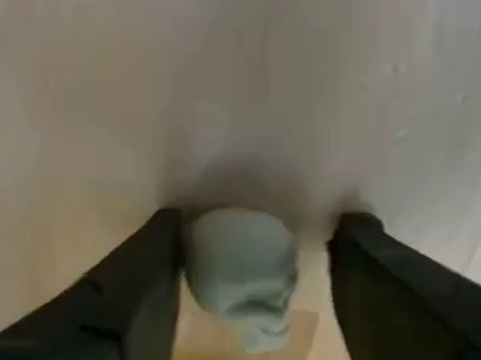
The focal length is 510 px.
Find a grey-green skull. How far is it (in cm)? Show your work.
Position in the image: (244, 272)
Edge pixels: (186, 280), (297, 280)
Size in the image = 297 − 186 = 111 px
Real size ≈ 2.1 cm
Distance = focal length × real size ÷ size in the image = 510 × 2.1 ÷ 111 = 9.6 cm
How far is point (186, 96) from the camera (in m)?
0.09
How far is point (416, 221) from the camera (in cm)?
10.1
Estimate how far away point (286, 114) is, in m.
0.09
